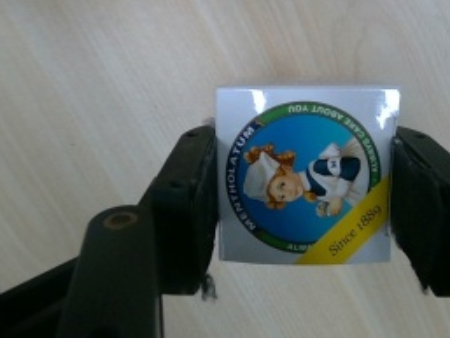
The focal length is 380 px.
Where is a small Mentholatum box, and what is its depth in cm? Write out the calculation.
Pixel: (305, 137)
Endpoints: (307, 86), (307, 263)
Apparent size = 263 − 86 = 177 px
Actual size ≈ 4.5 cm
Depth = focal length × actual size / apparent size = 380 × 4.5 / 177 = 9.7 cm
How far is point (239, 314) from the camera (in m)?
0.211
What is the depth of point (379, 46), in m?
0.182
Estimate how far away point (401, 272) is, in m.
0.206
